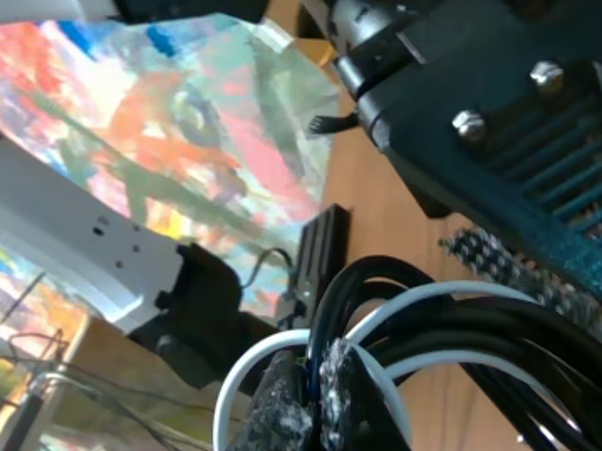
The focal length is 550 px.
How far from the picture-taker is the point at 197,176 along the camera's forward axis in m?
1.150

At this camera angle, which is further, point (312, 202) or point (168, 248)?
point (312, 202)

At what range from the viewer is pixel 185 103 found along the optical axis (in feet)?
3.329

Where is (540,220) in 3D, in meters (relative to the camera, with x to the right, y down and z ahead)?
(0.054, -0.001, 0.121)

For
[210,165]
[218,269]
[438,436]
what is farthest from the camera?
[210,165]

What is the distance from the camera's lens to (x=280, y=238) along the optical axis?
1241 millimetres

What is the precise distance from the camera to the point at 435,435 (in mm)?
350

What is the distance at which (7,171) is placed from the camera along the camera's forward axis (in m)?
0.346

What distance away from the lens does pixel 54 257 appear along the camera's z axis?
36.1 cm

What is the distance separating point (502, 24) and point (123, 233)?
1.045ft

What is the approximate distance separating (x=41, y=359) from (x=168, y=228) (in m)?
0.635

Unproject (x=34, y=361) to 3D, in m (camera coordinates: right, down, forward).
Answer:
(-0.765, 0.389, 1.572)

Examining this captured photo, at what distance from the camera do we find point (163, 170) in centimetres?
115.1

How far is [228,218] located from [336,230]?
0.664m

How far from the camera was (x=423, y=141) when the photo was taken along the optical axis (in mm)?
128

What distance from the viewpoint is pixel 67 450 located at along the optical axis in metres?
2.454

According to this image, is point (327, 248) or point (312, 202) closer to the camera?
point (327, 248)

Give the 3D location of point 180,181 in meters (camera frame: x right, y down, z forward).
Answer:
(-0.260, -0.095, 1.172)

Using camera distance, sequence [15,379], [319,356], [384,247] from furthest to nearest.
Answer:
[15,379], [384,247], [319,356]

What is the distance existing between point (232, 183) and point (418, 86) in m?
1.029

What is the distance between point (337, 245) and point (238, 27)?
1.584 feet

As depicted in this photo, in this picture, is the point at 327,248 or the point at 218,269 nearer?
the point at 218,269

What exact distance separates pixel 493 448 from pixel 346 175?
0.417 metres
